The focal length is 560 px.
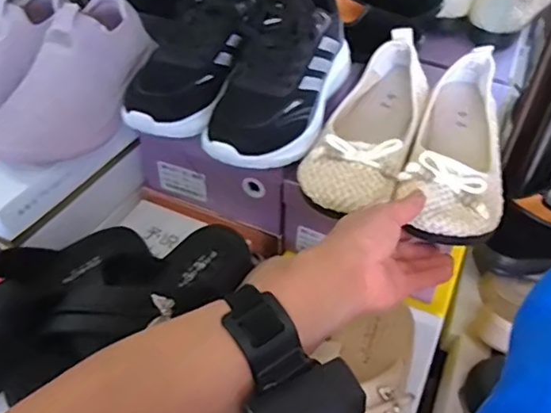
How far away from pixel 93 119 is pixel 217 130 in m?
0.134

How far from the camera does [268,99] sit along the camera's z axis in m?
0.519

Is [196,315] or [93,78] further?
[93,78]

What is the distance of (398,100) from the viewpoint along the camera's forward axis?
620 mm

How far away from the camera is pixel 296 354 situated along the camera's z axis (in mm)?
343

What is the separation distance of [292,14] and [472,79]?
8.89 inches

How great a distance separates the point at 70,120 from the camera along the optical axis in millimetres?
538

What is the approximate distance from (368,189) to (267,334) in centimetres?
19.6

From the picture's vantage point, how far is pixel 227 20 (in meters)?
0.554

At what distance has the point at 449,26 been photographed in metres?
0.772

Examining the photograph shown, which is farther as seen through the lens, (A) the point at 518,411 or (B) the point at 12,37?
(B) the point at 12,37

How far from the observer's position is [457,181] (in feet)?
1.603

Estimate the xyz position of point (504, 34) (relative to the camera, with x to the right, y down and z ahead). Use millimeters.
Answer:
(312, -234, 757)

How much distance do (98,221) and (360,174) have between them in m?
0.311

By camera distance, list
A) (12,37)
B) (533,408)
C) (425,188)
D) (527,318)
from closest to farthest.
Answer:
(533,408) < (527,318) < (425,188) < (12,37)

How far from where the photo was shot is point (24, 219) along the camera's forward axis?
51.6 centimetres

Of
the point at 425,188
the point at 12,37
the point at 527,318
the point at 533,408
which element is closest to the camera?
the point at 533,408

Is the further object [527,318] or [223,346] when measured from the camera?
[527,318]

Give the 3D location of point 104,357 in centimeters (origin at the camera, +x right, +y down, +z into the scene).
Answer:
(-9.5, 8.4, 31.0)

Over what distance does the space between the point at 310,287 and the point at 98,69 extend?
0.328m

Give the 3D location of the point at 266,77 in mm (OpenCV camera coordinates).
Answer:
(-8, -122, 527)

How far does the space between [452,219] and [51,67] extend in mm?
395

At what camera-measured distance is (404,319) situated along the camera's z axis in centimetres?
52.4
